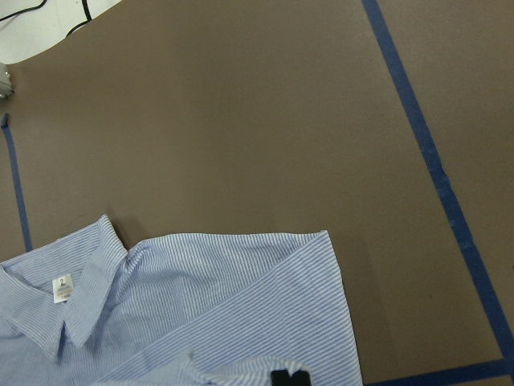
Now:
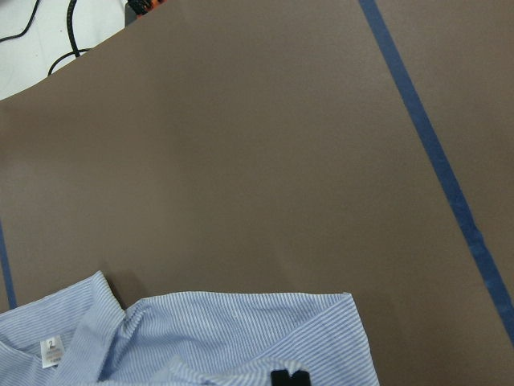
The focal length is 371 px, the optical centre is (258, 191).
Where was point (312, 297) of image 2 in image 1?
[294, 236]
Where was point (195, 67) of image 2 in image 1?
[196, 28]
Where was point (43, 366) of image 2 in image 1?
[55, 301]
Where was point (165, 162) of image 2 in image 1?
[166, 116]
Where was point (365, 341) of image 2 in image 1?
[337, 272]
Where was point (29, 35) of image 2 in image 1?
[47, 7]
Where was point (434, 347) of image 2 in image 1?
[400, 280]
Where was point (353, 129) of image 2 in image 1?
[337, 84]
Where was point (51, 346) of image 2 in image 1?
[62, 283]
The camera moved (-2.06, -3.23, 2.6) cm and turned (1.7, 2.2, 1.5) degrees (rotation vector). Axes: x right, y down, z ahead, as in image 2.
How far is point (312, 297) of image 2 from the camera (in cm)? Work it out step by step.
In image 1: (294, 236)
Lens distortion: small
Corrected for the turn = (294, 236) rotated by (-1.7, -2.2, -1.5) degrees = (281, 246)
Shift in y = 246 - 297 = -51 px
Pixels from centre = 246 - 191 = 55 px
Depth = (focal length · move down - pixels from centre · move ahead) / shift = (371 · (-3.23) - 55 · 2.6) / (-51) = (-1198.33 - 143) / (-51) = -1341.33 / (-51) = 26.3 cm
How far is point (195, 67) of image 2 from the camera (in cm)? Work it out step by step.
In image 1: (196, 28)
Lens distortion: small
Corrected for the turn = (196, 28) rotated by (-1.7, -2.2, -1.5) degrees = (178, 42)
Shift in y = 42 - 67 = -25 px
Pixels from centre = 42 - 191 = -149 px
Depth = (focal length · move down - pixels from centre · move ahead) / shift = (371 · (-3.23) - (-149) · 2.6) / (-25) = (-1198.33 - (-387.4)) / (-25) = -810.93 / (-25) = 32.4 cm
